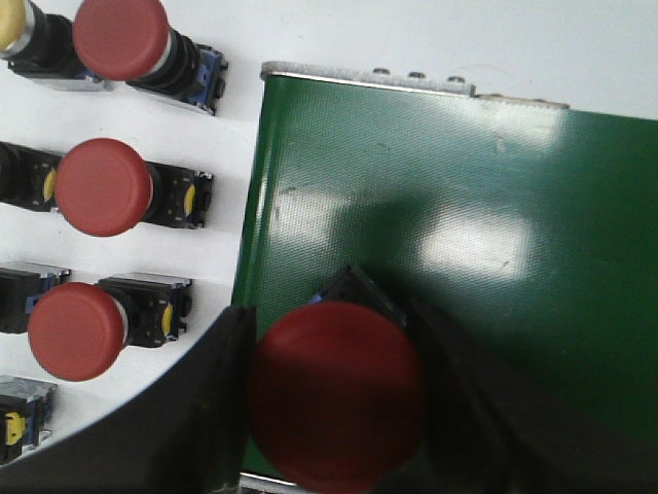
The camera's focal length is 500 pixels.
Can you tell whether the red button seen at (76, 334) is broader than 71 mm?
nope
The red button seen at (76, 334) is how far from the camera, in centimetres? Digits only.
19.2
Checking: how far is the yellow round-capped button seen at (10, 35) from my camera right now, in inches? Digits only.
8.0
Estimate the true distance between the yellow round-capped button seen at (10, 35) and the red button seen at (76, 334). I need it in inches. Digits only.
4.8
